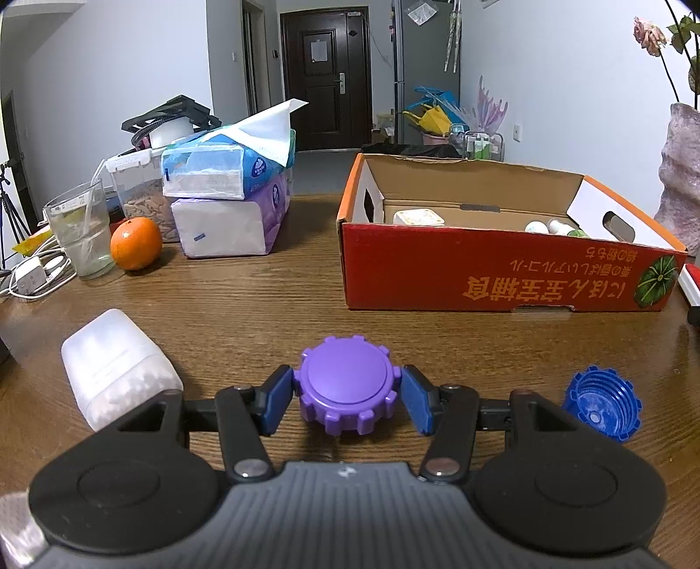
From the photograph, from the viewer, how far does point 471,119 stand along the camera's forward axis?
6.925ft

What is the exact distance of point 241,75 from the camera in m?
2.544

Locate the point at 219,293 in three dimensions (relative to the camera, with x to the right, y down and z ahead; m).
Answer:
(-0.114, 0.002, 0.273)

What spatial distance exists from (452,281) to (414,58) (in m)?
2.822

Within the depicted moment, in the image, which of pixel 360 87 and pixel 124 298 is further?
pixel 360 87

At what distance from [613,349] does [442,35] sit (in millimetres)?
2940

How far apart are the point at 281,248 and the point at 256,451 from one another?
0.937ft

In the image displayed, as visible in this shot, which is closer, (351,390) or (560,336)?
(351,390)

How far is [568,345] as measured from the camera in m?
0.200

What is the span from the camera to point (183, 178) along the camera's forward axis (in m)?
0.281

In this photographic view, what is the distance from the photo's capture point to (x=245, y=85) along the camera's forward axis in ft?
8.855

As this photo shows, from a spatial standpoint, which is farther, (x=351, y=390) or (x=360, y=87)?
(x=360, y=87)

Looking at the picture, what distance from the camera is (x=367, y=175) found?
1.196 feet

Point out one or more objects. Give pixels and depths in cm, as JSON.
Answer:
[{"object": "frosted white container", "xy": [116, 372], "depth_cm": 14.7}, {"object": "purple notched cap", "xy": [347, 385], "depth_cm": 13.9}, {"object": "straw", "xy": [88, 212], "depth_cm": 28.6}, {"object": "blue bottle cap", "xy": [603, 405], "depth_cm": 14.5}]

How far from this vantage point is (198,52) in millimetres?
1795

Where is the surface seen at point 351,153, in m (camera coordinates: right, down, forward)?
(0.034, -1.810, 4.014)

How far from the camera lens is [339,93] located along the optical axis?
3822 millimetres

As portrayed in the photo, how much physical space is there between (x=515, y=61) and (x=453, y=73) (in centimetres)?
115.4
